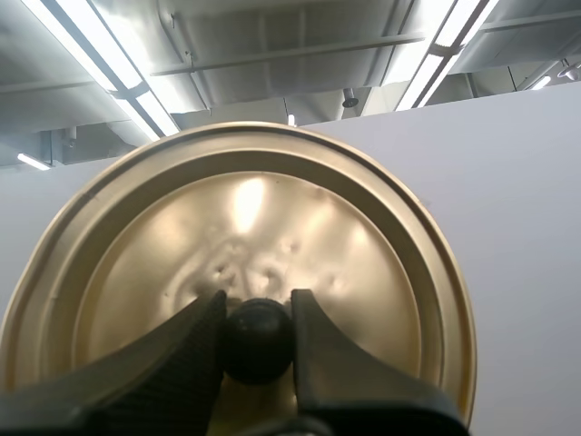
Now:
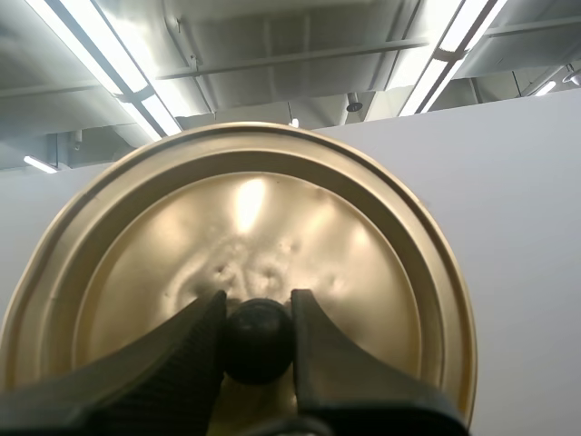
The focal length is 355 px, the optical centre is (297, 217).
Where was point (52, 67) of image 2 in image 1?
[44, 64]
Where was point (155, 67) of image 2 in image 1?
[150, 63]
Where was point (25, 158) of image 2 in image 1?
[19, 156]
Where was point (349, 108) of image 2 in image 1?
[345, 104]
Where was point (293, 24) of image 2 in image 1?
[289, 20]
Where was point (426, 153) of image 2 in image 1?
[422, 149]
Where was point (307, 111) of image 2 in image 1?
[303, 106]
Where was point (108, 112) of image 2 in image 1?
[102, 108]
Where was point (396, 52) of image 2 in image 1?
[391, 47]
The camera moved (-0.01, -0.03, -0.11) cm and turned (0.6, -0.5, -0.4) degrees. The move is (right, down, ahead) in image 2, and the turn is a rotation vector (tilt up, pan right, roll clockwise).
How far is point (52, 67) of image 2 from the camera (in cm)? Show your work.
In image 1: (44, 64)
Lens distortion: small
Corrected for the turn = (44, 64) rotated by (-0.6, 0.5, 0.4) degrees = (51, 68)
Shift in x = 51 − 52 = -1 px, too small to triangulate
Depth ≈ 120.2 cm
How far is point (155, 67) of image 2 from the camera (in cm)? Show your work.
In image 1: (150, 63)
Lens distortion: small
Corrected for the turn = (150, 63) rotated by (-0.6, 0.5, 0.4) degrees = (155, 67)
Shift in x = 155 − 155 = 0 px, too small to triangulate
Depth ≈ 115.0 cm
